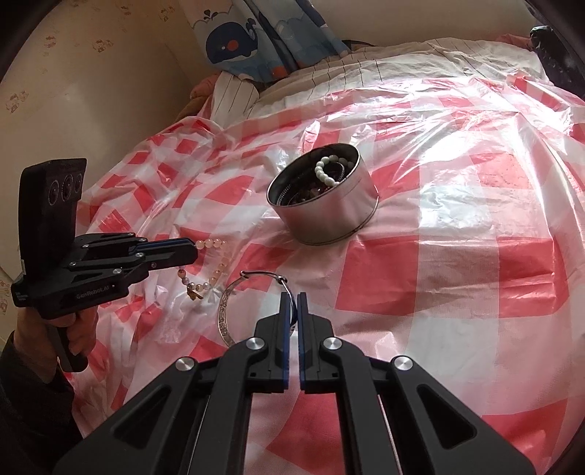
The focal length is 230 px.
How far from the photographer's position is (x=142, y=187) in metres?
0.421

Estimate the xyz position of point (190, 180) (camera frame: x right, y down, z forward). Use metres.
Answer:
(-0.258, -0.163, 0.506)

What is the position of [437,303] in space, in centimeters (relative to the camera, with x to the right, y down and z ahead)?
(8.6, 3.5, 11.2)

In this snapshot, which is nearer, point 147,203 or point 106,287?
point 106,287

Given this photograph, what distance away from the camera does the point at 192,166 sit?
53.3 cm

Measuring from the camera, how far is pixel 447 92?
266 mm

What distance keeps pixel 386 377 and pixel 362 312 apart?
72mm

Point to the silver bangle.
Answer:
(234, 310)

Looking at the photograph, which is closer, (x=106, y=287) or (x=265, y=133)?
(x=106, y=287)

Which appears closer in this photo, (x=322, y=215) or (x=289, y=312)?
(x=289, y=312)

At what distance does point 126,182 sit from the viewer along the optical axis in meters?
0.392

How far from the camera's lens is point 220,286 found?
211mm

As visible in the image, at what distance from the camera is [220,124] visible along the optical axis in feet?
1.996

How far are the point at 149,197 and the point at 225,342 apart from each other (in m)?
0.437

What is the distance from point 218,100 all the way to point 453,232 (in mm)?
767

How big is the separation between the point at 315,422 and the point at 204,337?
12.4 centimetres

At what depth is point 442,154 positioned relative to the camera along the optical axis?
0.179 m

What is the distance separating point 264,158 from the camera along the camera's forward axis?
1.051 feet
